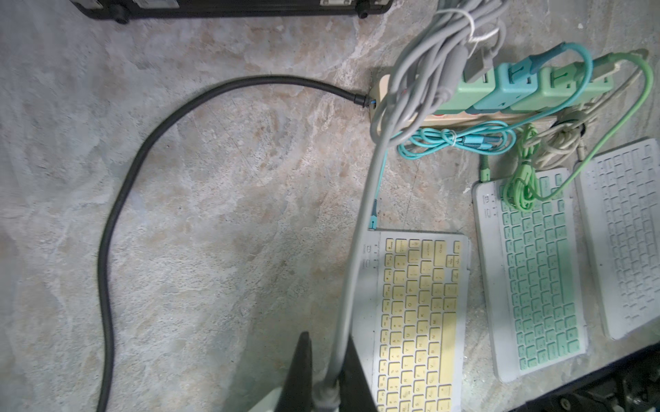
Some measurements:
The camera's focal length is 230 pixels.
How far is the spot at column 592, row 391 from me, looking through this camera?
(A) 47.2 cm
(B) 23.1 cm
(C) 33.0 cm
C
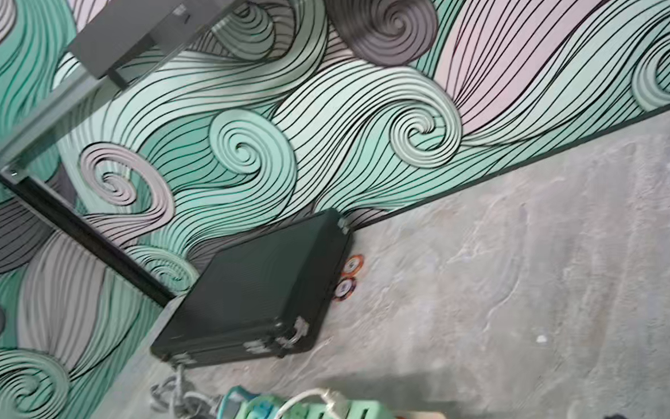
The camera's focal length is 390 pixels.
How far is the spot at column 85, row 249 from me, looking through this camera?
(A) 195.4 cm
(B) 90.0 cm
B
